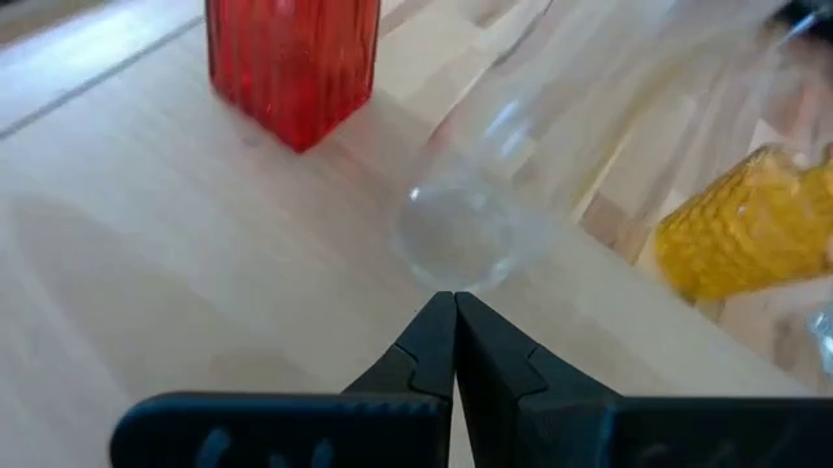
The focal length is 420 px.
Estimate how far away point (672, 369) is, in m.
0.183
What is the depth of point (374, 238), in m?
0.173
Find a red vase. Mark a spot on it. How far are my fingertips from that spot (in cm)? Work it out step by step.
Where the fingertips would meet: pixel (458, 311), depth ≈ 11.0 cm
Red vase: pixel (290, 46), depth ≈ 14.4 cm
Ahead = object depth - fingertip depth = 14.4 - 11.0 = 3.4 cm
Right of the fingertips ≈ -5.4 cm
Down from the fingertips ≈ -8.5 cm
Distance = √(ahead² + right² + down²) = √(3.4² + (-5.4)² + (-8.5)²) = 10.6 cm
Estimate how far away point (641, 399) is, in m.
0.035
